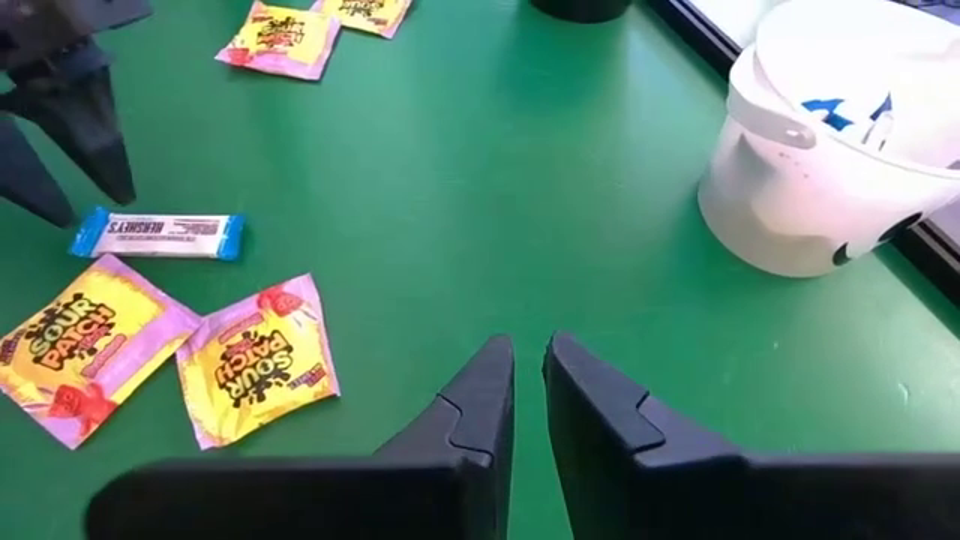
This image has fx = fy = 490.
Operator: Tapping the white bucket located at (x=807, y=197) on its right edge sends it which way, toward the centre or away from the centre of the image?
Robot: Toward the centre.
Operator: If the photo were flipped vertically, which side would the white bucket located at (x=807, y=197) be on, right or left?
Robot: Right.
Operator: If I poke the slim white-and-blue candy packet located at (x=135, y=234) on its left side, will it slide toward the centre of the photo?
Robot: Yes.
